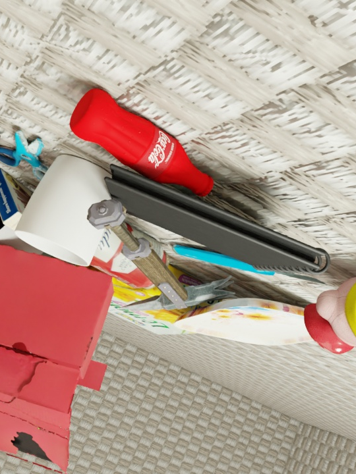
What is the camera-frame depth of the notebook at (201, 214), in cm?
53.1
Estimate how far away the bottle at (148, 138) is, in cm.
44.3
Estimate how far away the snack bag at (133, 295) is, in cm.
89.9
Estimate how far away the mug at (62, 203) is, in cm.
61.9
